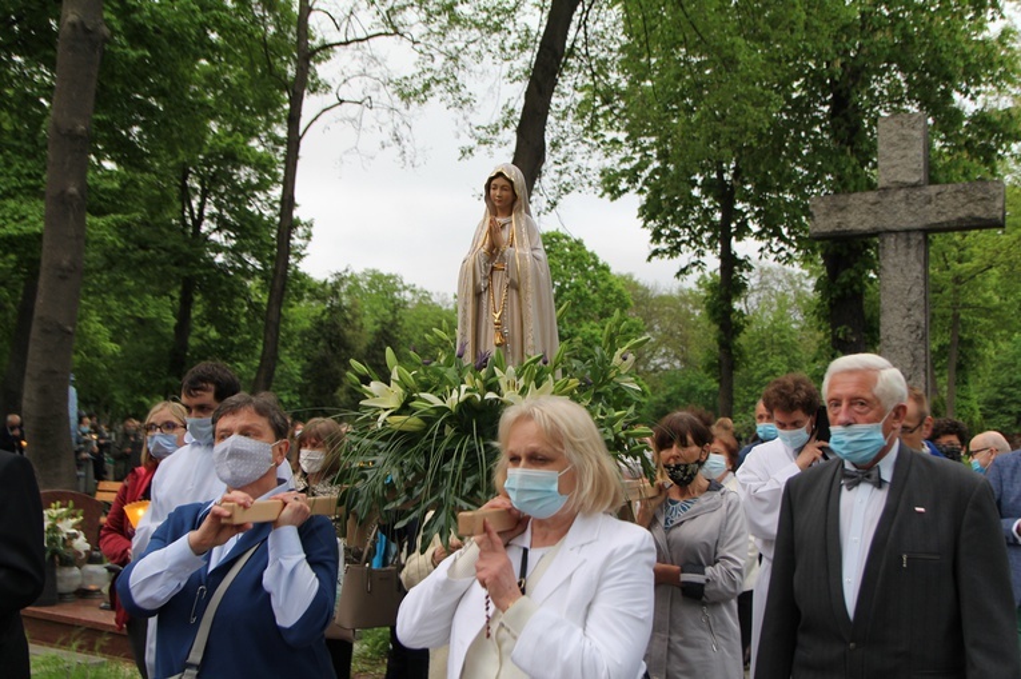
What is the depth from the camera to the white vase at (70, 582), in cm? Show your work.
Edges: (67, 566), (67, 598)
Real size across the line of sight ~ 28.1 cm
Apparent size = 598 - 566 = 32 px
Focal length ~ 1060 px
Distance from the camera = focal length * real size / apparent size = 1060 * 28.1 / 32 = 930.8 cm
